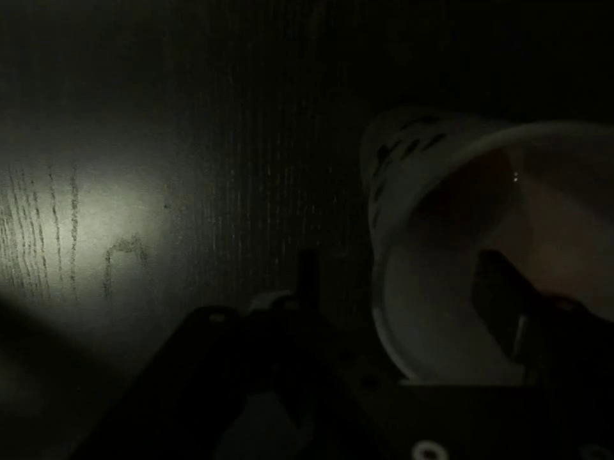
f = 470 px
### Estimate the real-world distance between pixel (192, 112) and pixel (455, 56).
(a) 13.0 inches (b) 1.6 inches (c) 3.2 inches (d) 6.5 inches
(d)

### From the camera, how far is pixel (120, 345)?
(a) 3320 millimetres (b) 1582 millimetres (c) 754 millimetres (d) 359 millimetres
(d)

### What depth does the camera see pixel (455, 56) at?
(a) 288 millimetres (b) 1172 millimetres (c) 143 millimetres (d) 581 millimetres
(a)

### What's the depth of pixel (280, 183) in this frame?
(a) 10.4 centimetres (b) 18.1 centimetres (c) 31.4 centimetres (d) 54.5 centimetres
(c)

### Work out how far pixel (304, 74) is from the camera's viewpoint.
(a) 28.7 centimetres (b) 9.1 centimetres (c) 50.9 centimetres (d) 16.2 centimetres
(a)

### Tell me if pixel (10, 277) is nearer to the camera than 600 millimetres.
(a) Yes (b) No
(a)

